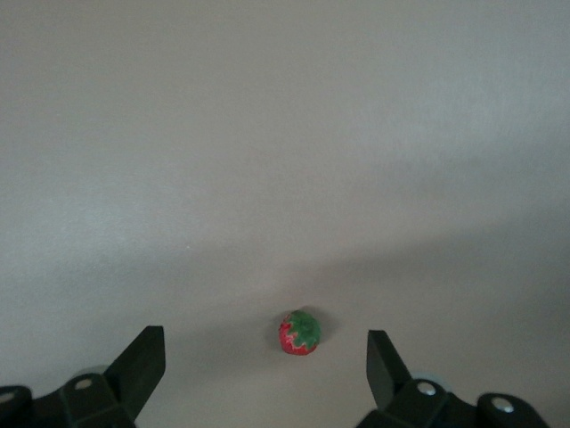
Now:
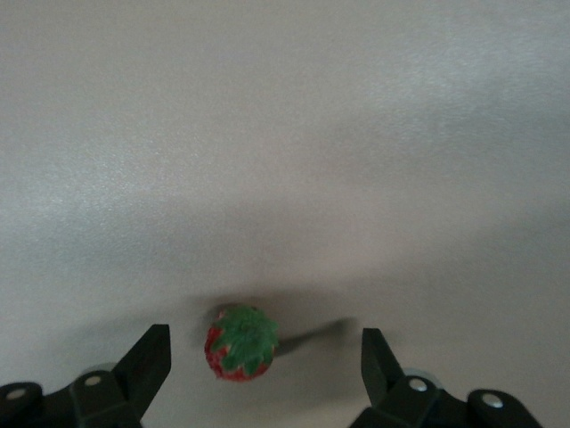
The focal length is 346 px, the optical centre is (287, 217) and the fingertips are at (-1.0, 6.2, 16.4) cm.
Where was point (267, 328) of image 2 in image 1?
[316, 324]
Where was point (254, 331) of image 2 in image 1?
[310, 325]
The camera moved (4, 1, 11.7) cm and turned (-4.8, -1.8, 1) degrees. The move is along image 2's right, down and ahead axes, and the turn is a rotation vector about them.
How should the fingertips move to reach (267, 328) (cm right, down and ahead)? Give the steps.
Same point in image 1: (316, 324)
Lens distortion: small
Without the rotation = (316, 324) rotated by (4.8, 1.8, -1) degrees = (328, 293)
Parallax in x = 328 - 267 = 61 px
Pixels from centre = 328 - 287 = 41 px
Depth = (focal length * move right - pixels from centre * move ahead) / parallax = (346 * 4 - 41 * 11.7) / 61 = (1384 - 479.7) / 61 = 904.3 / 61 = 14.8 cm
Right of the camera = (x - centre x) * depth / focal length = (267 - 287) * 14.8 / 346 = -0.9 cm
Down from the camera = (y - centre y) * depth / focal length = (328 - 217) * 14.8 / 346 = 4.7 cm
From the fingertips = (right, down, depth) - fingertips = (-0.9, 4.7, 14.8) - (-1.0, 6.2, 16.4) = (0.1, -1.5, -1.6) cm
Between the fingers? maybe
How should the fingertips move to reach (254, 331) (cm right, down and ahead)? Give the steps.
Same point in image 1: (310, 325)
Lens distortion: small
Without the rotation = (310, 325) rotated by (4.8, 1.8, -1) degrees = (322, 294)
Parallax in x = 322 - 254 = 68 px
Pixels from centre = 322 - 287 = 35 px
Depth = (focal length * move right - pixels from centre * move ahead) / parallax = (346 * 4 - 35 * 11.7) / 68 = (1384 - 409.5) / 68 = 974.5 / 68 = 14.3 cm
Right of the camera = (x - centre x) * depth / focal length = (254 - 287) * 14.3 / 346 = -1.4 cm
Down from the camera = (y - centre y) * depth / focal length = (331 - 217) * 14.3 / 346 = 4.7 cm
From the fingertips = (right, down, depth) - fingertips = (-1.4, 4.7, 14.3) - (-1.0, 6.2, 16.4) = (-0.4, -1.5, -2.1) cm
Between the fingers? maybe
